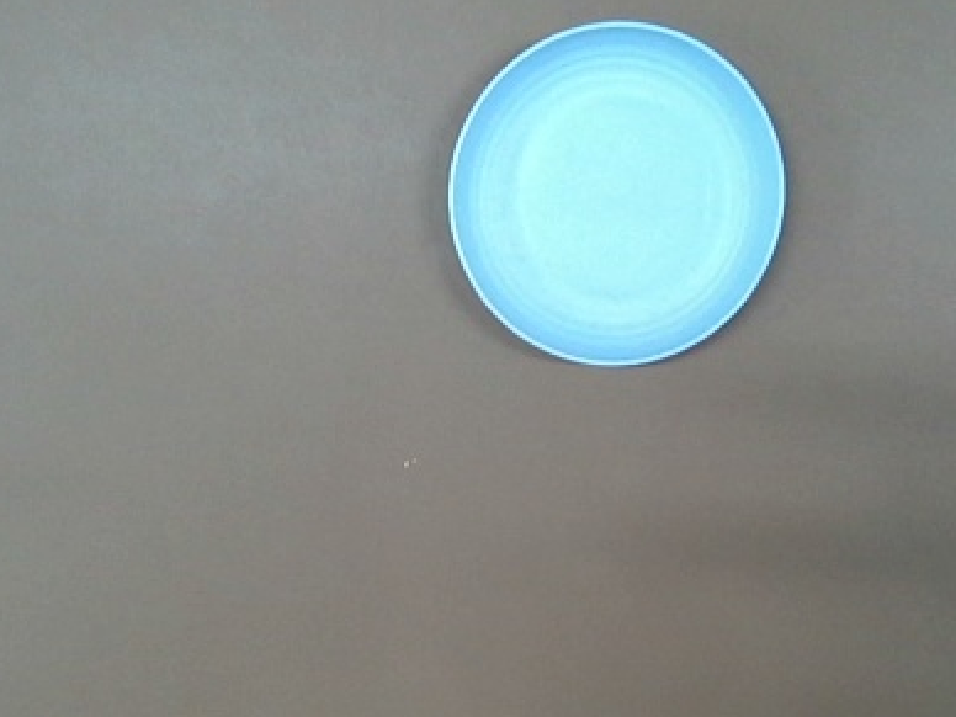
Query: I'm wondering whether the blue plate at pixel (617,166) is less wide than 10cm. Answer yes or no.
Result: no
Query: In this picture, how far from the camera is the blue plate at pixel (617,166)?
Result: ~58.0cm
